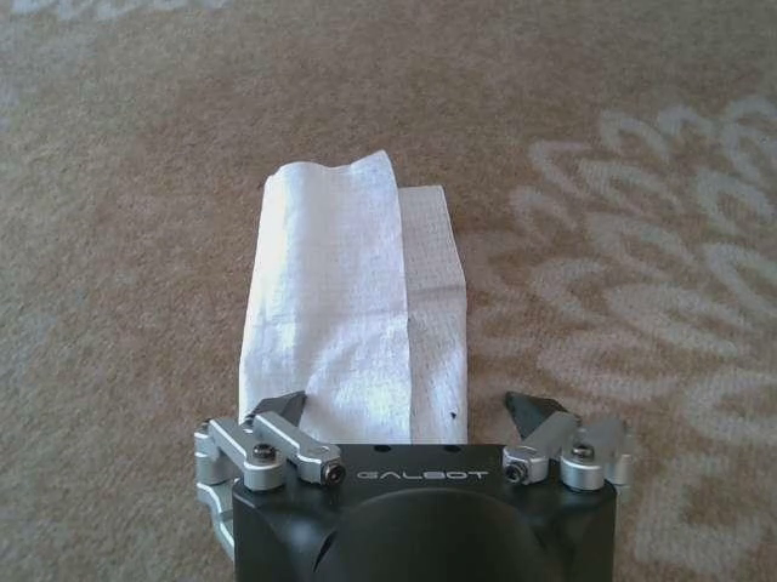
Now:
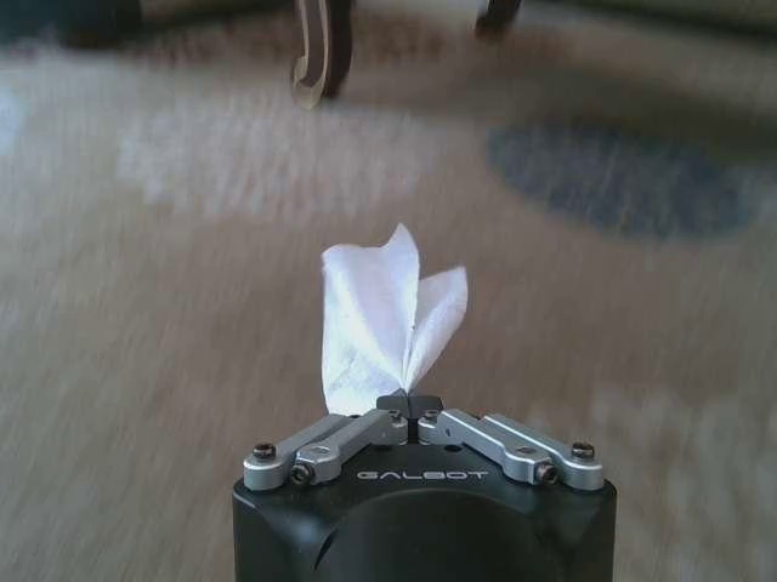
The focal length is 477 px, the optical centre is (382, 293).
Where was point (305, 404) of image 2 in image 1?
hidden
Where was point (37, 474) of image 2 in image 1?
out of view
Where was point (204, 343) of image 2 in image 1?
[139, 150]
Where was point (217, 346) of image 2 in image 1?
[155, 149]
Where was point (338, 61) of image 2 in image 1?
out of view
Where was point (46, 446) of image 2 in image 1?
out of view
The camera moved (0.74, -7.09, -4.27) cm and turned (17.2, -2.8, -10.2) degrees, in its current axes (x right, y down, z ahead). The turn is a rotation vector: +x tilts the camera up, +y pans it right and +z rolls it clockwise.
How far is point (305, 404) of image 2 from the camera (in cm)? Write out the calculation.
Match in image 1: hidden, so can't triangulate
Depth ≈ 37.4 cm
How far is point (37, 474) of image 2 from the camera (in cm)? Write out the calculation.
Match in image 1: out of view, so can't triangulate
Depth ≈ 33.7 cm
